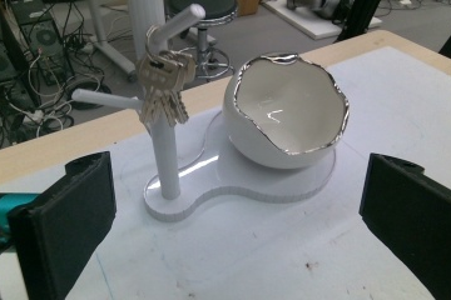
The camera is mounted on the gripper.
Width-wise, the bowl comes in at 12.7 cm.
